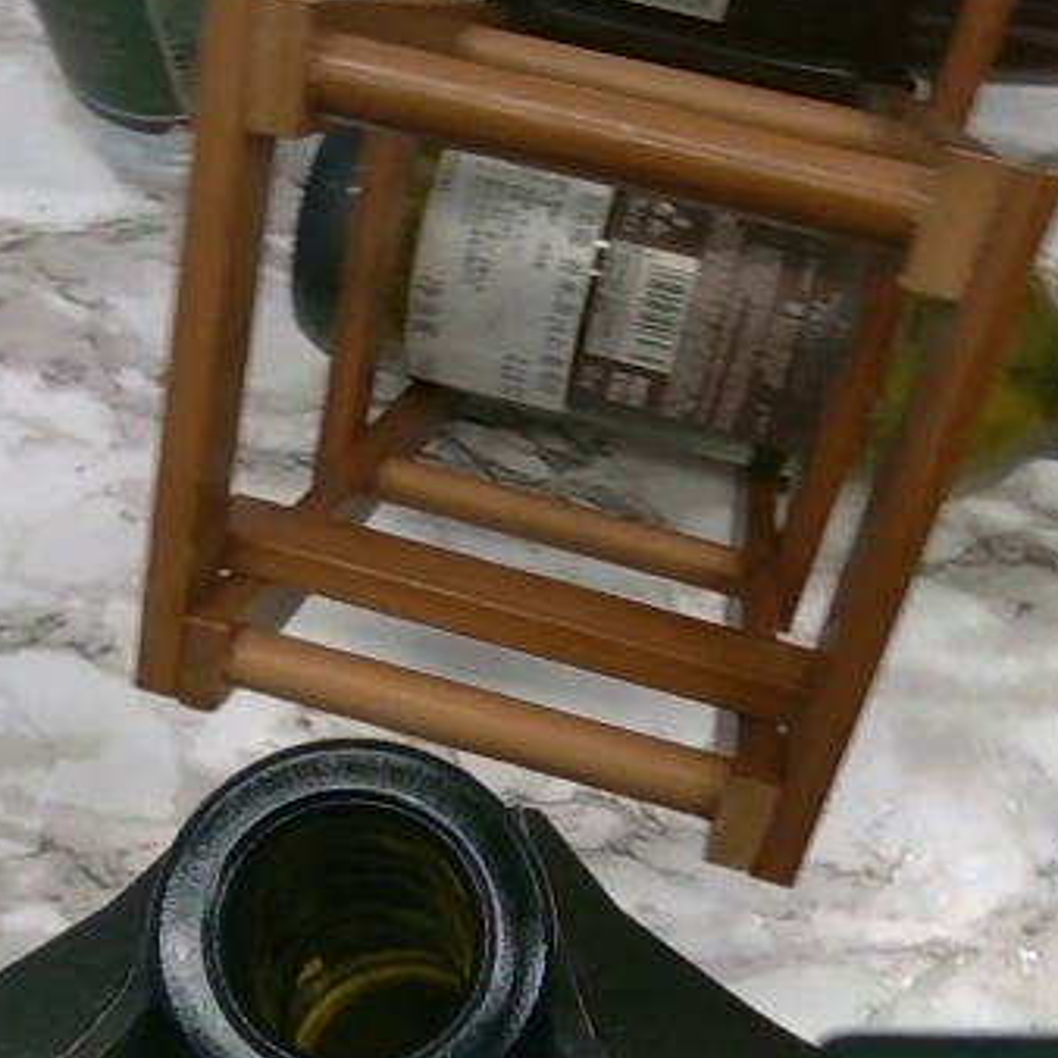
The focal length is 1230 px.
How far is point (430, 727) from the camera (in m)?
0.232
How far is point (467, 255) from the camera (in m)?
0.320
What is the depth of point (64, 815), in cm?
39.1
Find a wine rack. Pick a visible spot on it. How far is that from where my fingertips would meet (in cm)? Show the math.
Where the fingertips would meet: at (380, 834), depth ≈ 14.9 cm
Wine rack: at (402, 67), depth ≈ 18.7 cm
Forward = object depth - fingertip depth = 18.7 - 14.9 = 3.8 cm
Right of the fingertips ≈ 0.2 cm
Down from the fingertips ≈ -11.3 cm
Total distance = sqrt(forward^2 + right^2 + down^2) = sqrt(3.8^2 + 0.2^2 + (-11.3)^2) = 11.9 cm
